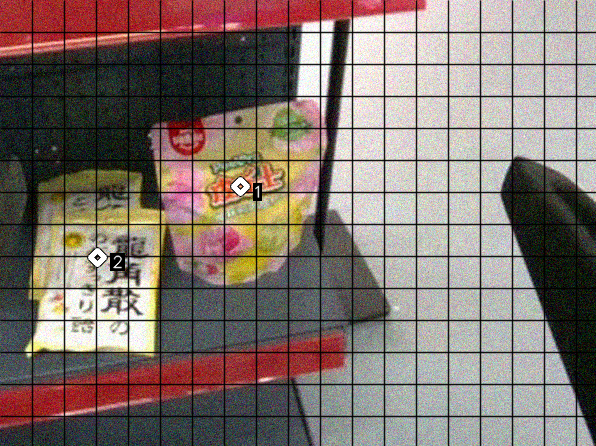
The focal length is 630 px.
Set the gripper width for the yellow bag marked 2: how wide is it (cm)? 12.5
